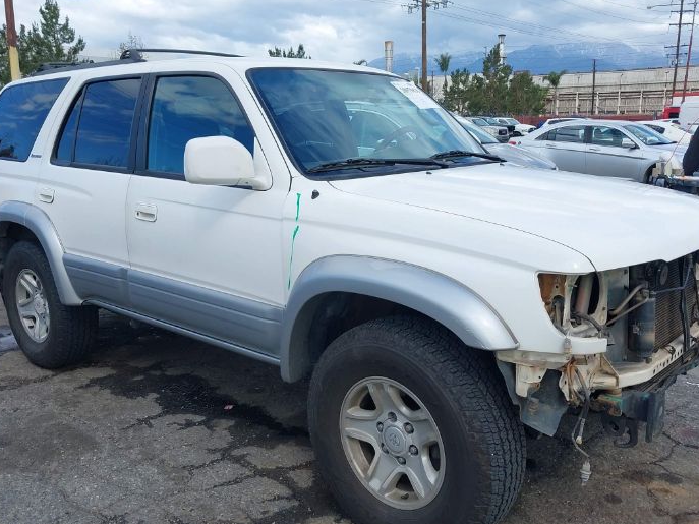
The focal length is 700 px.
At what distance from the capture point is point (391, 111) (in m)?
3.84

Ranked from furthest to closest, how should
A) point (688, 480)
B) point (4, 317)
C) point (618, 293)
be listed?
point (4, 317) → point (688, 480) → point (618, 293)

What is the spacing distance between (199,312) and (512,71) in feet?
148

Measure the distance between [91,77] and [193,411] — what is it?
2.17m

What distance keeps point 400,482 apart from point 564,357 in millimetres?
969

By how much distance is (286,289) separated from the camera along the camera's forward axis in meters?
3.13

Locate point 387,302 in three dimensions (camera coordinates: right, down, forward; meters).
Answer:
(0.16, 0.17, 3.00)

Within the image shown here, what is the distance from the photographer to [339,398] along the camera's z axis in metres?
2.92

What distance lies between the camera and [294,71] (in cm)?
368

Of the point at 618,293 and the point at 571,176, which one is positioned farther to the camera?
the point at 571,176

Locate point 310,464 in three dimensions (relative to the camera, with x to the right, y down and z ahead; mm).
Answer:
(-196, 1027, 3565)

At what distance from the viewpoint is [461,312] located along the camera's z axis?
244 centimetres

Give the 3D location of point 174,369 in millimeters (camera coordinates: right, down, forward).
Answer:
(-1231, 759, 4950)

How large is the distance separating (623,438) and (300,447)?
162 centimetres

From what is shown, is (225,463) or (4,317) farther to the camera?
(4,317)

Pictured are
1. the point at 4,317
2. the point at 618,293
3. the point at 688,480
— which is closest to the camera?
the point at 618,293

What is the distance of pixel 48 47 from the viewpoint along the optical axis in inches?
1238

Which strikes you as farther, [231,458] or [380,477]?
[231,458]

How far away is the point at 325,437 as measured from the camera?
9.86 feet

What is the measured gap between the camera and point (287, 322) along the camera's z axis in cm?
307

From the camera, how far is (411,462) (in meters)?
2.79

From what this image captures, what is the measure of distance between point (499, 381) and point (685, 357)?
989mm

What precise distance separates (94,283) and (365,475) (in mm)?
2175
